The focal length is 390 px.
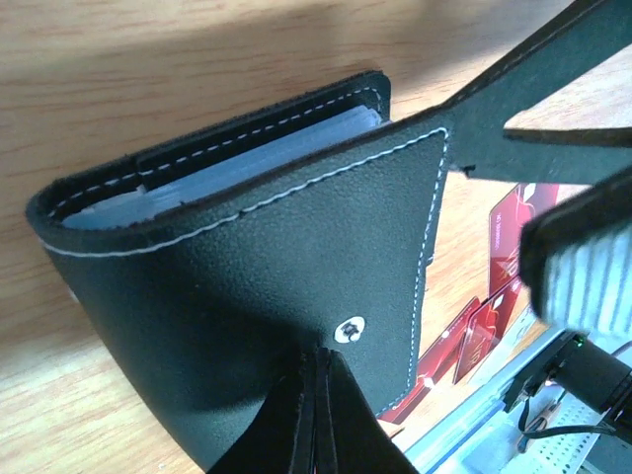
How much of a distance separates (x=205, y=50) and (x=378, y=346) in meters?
0.084

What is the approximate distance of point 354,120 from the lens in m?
0.083

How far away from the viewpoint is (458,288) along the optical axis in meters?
0.186

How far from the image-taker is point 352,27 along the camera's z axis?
79mm

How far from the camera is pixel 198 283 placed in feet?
0.204

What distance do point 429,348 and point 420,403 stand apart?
64 mm

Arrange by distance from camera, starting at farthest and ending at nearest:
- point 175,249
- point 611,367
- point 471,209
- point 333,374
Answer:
point 611,367 > point 471,209 > point 333,374 > point 175,249

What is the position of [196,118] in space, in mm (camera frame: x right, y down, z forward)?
(-21, -21, 69)

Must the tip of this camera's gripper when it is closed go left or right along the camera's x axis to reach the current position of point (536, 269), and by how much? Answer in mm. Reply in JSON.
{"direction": "right", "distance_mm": 26}

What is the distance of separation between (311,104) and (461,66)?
5.2 cm

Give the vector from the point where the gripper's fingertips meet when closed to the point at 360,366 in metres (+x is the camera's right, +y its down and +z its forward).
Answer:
(0.013, 0.003, 0.013)

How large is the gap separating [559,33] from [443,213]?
0.074 meters

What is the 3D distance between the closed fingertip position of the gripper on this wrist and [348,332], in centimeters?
1.2

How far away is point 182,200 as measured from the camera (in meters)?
0.066

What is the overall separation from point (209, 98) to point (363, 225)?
37 mm

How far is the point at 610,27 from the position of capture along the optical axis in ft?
0.235

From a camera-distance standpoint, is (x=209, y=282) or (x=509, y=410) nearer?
(x=209, y=282)

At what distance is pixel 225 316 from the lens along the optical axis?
7.0 centimetres

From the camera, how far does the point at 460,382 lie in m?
0.282

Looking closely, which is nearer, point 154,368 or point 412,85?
point 154,368

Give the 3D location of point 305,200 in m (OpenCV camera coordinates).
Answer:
(-0.001, -0.006, 0.066)

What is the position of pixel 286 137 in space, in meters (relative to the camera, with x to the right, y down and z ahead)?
(-0.005, -0.019, 0.077)

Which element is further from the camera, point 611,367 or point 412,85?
point 611,367

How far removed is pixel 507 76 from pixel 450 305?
5.34 inches

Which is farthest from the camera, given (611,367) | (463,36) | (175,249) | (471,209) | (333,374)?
(611,367)

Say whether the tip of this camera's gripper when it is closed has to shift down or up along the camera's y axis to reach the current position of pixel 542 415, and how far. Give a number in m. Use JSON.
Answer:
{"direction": "down", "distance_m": 0.245}

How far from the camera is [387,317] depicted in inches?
4.02
